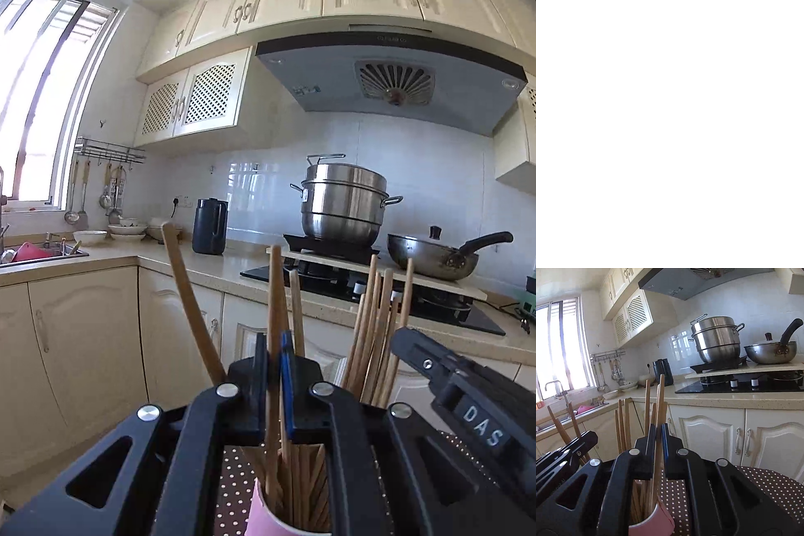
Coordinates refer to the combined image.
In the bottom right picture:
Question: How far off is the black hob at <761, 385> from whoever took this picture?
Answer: 45.1 centimeters

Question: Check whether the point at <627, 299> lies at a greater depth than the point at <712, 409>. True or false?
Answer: True

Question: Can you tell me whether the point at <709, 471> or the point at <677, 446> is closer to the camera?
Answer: The point at <709, 471>

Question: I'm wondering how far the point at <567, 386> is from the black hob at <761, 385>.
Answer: 170.2 centimeters

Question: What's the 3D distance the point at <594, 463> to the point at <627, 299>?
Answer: 145.8 centimeters

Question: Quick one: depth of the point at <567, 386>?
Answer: 110.5 centimeters

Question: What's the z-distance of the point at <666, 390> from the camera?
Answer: 88.7 centimeters

